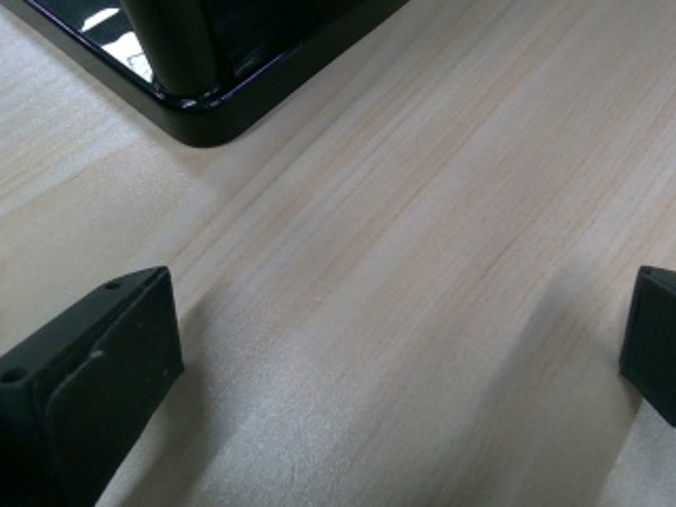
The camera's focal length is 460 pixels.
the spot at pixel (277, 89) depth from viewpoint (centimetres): 12.6
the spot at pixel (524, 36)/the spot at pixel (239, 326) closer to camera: spot at pixel (239, 326)
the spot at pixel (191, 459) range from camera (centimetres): 9.0
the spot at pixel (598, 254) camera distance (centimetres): 10.7
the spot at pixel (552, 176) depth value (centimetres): 11.7
